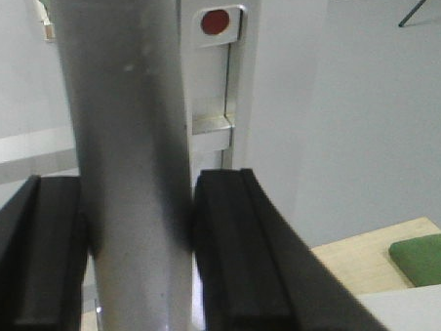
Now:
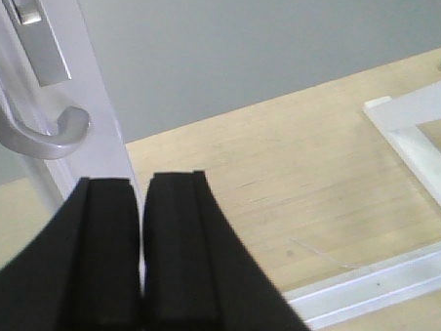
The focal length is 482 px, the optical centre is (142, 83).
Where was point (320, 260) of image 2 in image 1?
out of view
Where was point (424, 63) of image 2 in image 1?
[368, 251]
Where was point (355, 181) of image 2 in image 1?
out of view
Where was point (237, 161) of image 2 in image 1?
out of view
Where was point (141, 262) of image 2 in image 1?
moved
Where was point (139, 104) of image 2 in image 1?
hidden
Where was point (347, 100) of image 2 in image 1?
hidden
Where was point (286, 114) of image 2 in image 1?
hidden
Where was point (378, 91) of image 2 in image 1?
hidden
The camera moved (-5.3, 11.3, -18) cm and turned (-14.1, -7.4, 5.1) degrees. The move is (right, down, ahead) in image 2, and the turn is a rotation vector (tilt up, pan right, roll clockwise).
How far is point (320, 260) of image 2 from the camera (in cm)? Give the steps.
Match in image 1: out of view, so can't triangulate
Depth ≈ 102.0 cm
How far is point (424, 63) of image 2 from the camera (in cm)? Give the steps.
Match in image 1: (368, 251)
Lens distortion: too large to triangulate
Depth ≈ 134.0 cm
